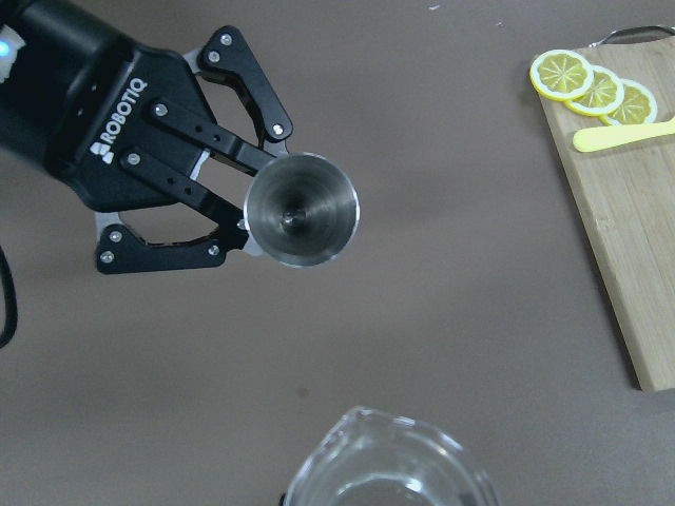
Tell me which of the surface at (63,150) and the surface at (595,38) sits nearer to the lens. surface at (63,150)
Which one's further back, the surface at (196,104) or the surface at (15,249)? surface at (15,249)
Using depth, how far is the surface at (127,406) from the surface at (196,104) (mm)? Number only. 288
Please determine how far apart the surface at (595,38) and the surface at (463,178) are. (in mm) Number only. 220
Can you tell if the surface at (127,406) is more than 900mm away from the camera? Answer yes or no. No
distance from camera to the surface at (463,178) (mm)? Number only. 466
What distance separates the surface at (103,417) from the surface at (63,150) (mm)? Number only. 277
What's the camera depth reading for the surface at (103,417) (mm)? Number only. 405
